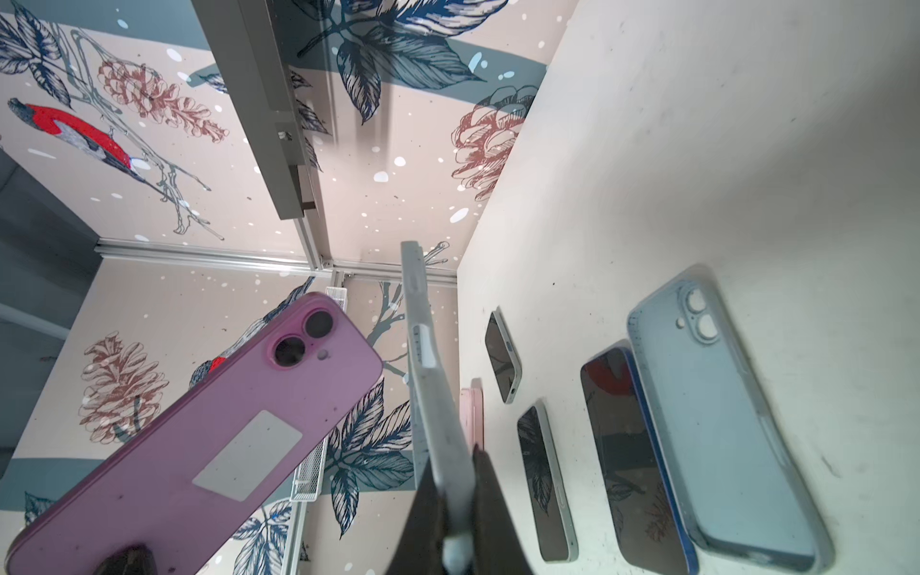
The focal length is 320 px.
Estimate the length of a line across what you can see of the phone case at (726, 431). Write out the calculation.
Physical span ≈ 7.6 cm
Edges: (664, 461), (769, 412)
Span in the image = √((769 - 664)² + (461 - 412)²) = 116 px
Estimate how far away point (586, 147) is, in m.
0.361
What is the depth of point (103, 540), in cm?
14.2
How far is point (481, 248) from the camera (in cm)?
74.6
